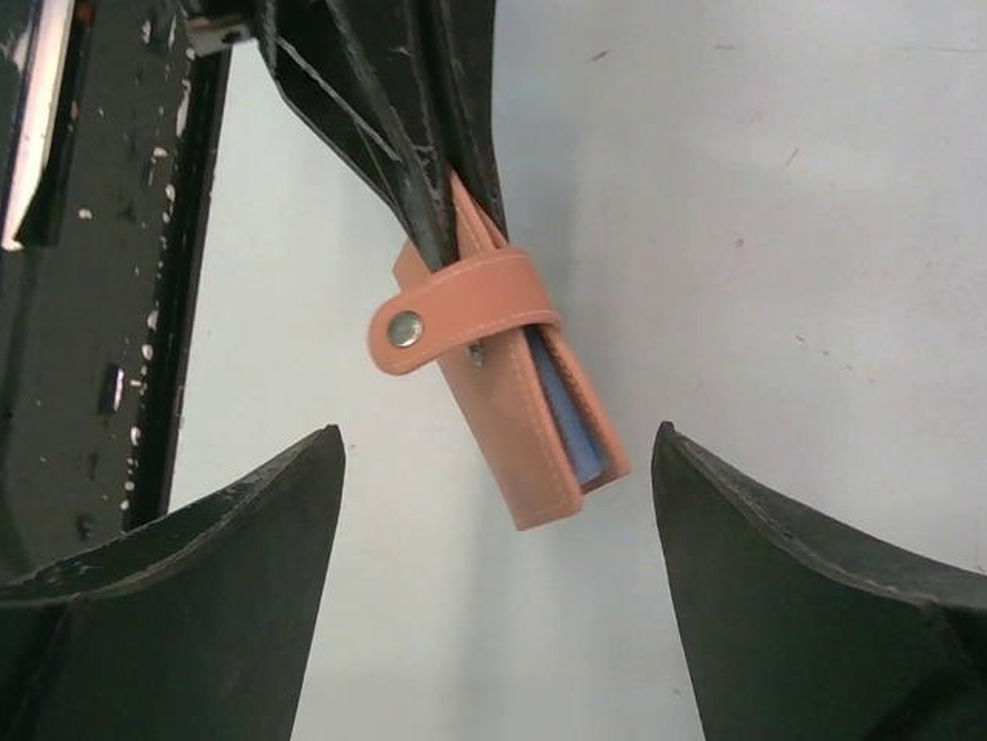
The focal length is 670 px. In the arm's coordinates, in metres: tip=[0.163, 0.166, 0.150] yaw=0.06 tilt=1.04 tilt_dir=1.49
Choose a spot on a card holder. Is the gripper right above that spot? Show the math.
Card holder: pixel (471, 317)
Where the gripper would land: (419, 452)
Gap right in the image ≈ -0.003 m
Gap up in the image ≈ 0.031 m
Image right, in the arm's axes = (cos(yaw), sin(yaw)) = (cos(0.06), sin(0.06)) = (0.998, 0.060)
Image up, in the arm's axes = (-sin(yaw), cos(yaw)) = (-0.060, 0.998)
Move = gap right × image right + gap up × image up = -0.003 × (0.998, 0.060) + 0.031 × (-0.060, 0.998) = (-0.005, 0.031) m
New position = tip + move = (0.163, 0.166) + (-0.005, 0.031) = (0.158, 0.197) m
Length of the move = √((-0.005)² + 0.031²) = 0.031 m
Lined up (within 0.02 m)? 0.031 ≥ 0.02, so no
